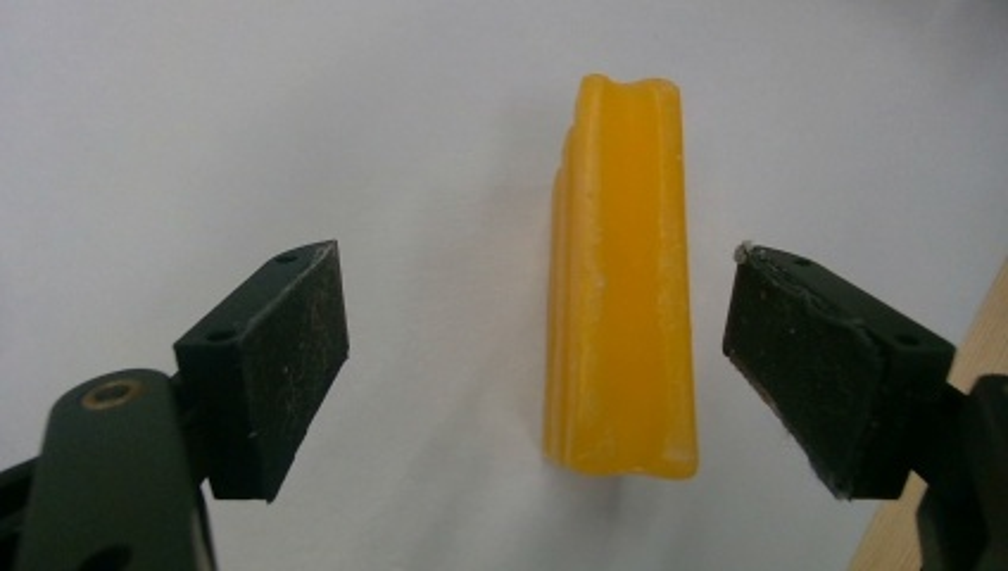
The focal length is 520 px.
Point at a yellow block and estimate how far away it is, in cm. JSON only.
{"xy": [621, 419], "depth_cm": 12.4}
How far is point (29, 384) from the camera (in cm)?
18.5
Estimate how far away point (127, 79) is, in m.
0.222
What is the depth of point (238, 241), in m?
0.202
